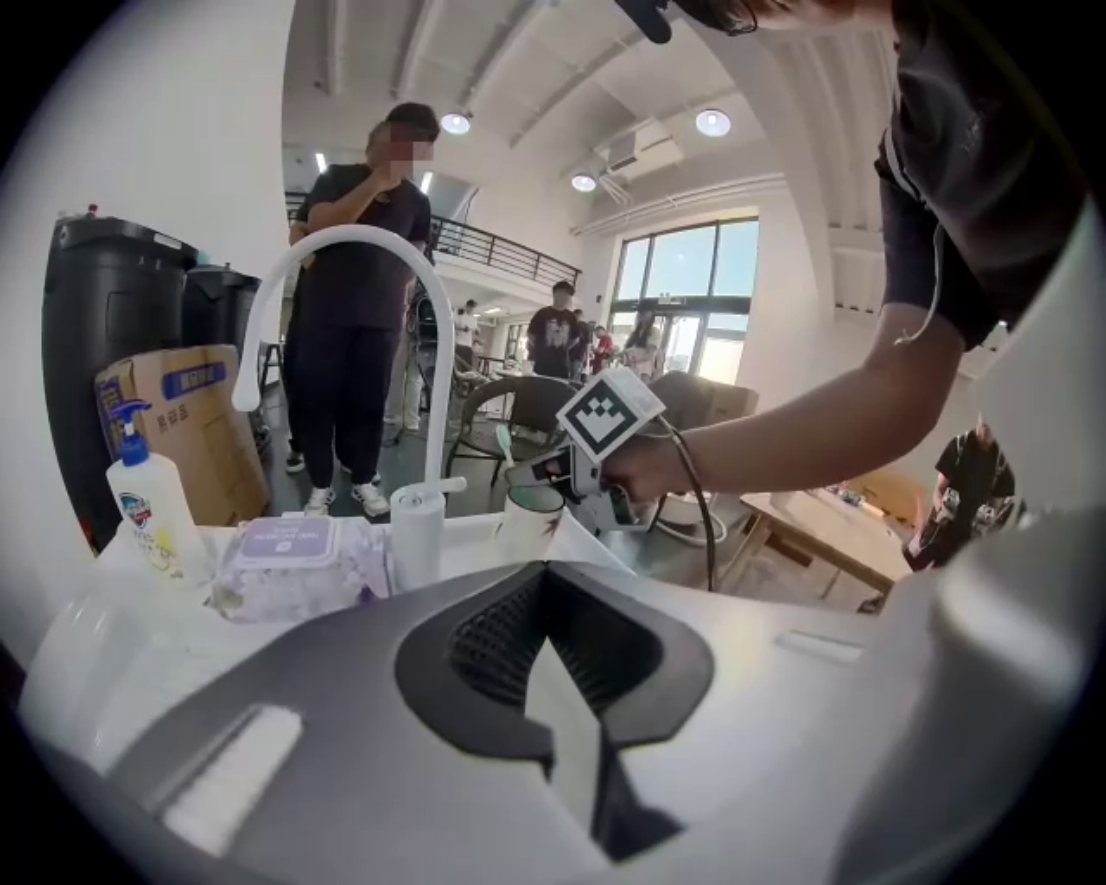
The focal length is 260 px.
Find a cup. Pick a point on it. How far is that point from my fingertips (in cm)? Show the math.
Where the fingertips would meet: pixel (566, 558), depth ≈ 11.0 cm
Cup: pixel (536, 509), depth ≈ 31.2 cm
Forward = object depth − fingertip depth = 31.2 − 11.0 = 20.2 cm
Right of the fingertips ≈ -2.3 cm
Down from the fingertips ≈ 3.2 cm
Straight-line distance = √(forward² + right² + down²) = √(20.2² + (-2.3)² + 3.2²) = 20.6 cm
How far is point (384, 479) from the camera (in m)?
1.30
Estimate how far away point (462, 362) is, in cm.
266.9
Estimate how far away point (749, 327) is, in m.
3.35
